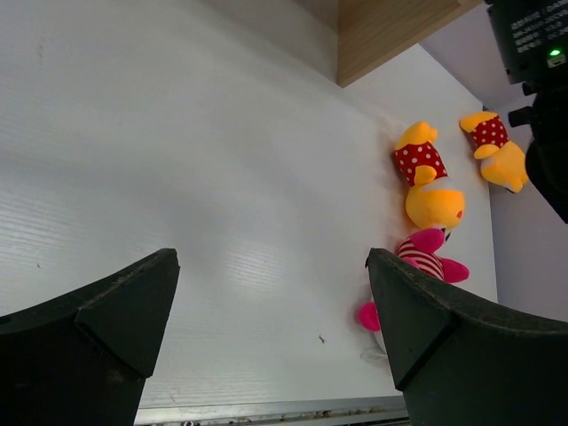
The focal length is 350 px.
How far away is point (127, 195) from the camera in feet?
1.07

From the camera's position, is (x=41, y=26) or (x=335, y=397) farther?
(x=335, y=397)

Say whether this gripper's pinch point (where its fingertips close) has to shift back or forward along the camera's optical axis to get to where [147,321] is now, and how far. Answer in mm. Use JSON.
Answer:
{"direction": "back", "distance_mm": 31}

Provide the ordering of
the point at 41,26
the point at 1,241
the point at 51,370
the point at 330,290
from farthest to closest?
the point at 330,290 → the point at 41,26 → the point at 1,241 → the point at 51,370

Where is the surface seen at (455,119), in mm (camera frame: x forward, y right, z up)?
(800, 393, 229)

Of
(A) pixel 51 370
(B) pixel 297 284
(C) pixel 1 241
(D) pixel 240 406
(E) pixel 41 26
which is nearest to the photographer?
(A) pixel 51 370

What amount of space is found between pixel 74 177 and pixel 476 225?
2.505 feet

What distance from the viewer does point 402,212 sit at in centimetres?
59.8

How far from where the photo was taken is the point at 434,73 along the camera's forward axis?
77.3 cm

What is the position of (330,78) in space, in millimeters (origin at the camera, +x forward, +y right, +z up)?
(542, 69, 218)

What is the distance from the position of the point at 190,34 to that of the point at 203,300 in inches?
11.87

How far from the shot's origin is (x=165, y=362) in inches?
12.62

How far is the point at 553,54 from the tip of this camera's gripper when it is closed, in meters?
0.18

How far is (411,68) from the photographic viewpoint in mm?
709

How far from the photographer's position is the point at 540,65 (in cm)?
18.6

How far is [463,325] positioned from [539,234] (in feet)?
2.89

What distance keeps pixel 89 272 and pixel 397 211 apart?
0.47 m

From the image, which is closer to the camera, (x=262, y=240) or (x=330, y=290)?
(x=262, y=240)

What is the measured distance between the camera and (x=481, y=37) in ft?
2.40

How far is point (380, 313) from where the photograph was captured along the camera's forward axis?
0.14 metres

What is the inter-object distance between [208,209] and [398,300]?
0.29 m

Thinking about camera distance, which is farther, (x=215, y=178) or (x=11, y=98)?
(x=215, y=178)

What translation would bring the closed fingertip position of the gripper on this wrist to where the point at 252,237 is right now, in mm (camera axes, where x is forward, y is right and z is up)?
(254, -34, -6)

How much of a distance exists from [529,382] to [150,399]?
1.077 ft

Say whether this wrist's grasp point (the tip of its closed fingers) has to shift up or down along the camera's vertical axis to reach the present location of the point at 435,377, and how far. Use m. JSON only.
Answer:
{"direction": "down", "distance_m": 0.024}

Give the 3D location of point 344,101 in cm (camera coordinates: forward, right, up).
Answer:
(55.4, 9.3, 18.6)

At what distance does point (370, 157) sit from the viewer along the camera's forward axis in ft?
1.87
